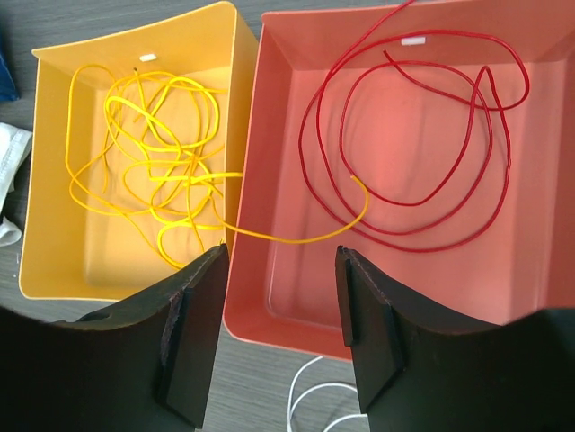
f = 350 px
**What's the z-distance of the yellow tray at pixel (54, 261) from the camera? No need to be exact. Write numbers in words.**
Twenty-nine centimetres

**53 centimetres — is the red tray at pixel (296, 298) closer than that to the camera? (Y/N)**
Y

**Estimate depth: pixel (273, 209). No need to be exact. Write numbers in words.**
Twenty-six centimetres

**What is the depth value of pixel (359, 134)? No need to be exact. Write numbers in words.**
Twenty-five centimetres

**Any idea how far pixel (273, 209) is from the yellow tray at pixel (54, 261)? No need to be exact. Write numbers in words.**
Nineteen centimetres

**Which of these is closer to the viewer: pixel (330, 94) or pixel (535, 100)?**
Pixel (535, 100)

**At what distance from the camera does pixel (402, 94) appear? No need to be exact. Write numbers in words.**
Twenty-four centimetres

